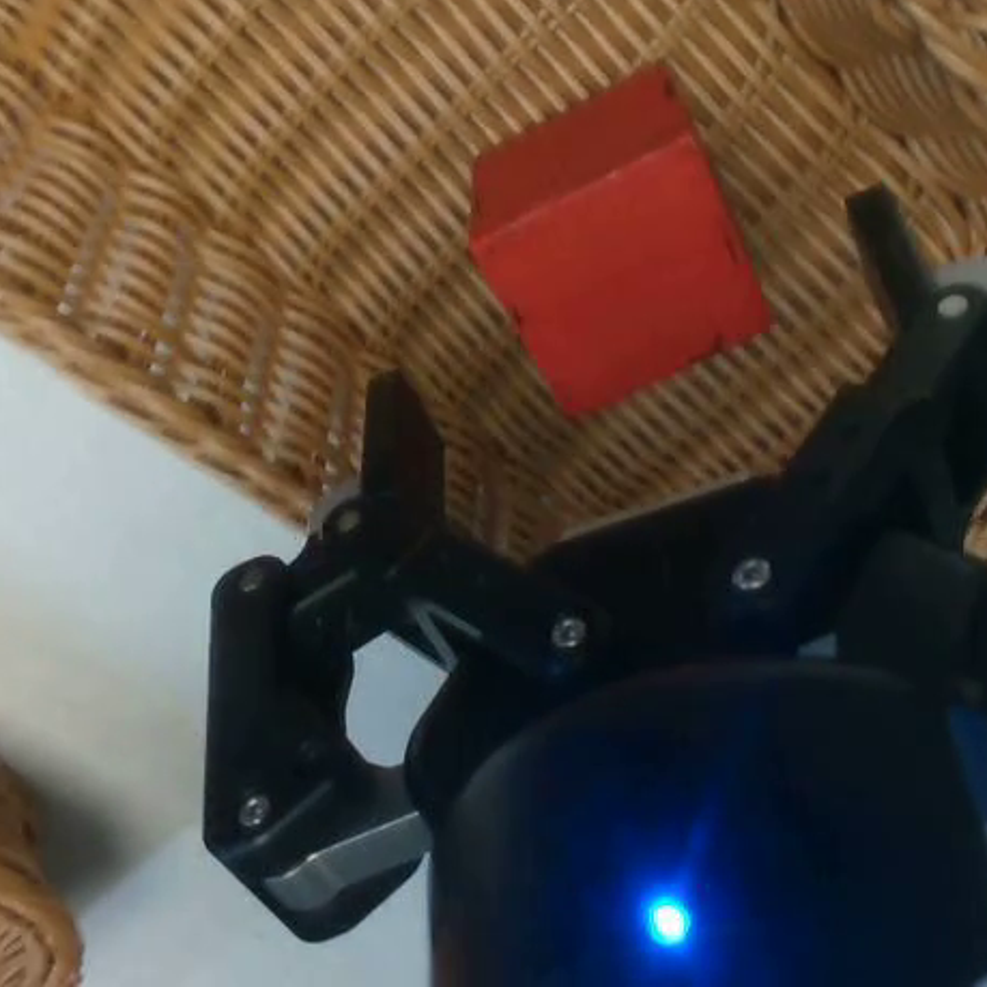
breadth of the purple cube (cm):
not visible
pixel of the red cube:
x=618, y=241
